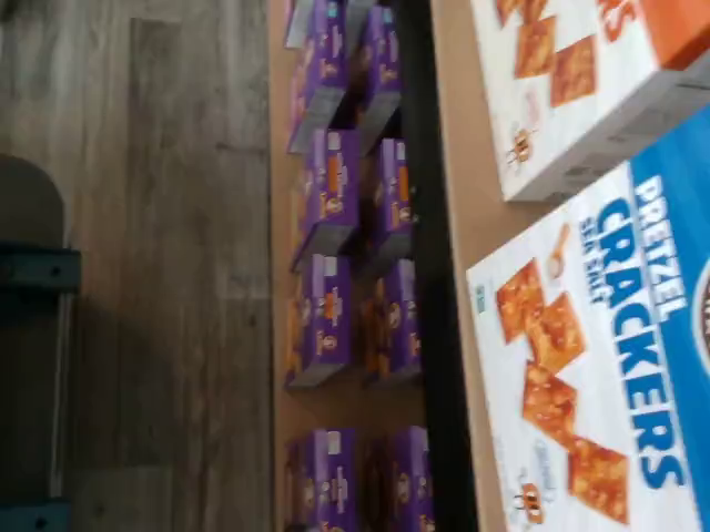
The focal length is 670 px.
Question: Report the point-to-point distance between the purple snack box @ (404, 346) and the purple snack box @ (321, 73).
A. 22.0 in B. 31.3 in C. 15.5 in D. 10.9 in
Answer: C

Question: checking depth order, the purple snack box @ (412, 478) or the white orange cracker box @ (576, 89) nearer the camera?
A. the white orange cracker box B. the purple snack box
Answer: A

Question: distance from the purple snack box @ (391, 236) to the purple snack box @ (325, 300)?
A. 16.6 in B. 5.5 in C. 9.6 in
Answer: B

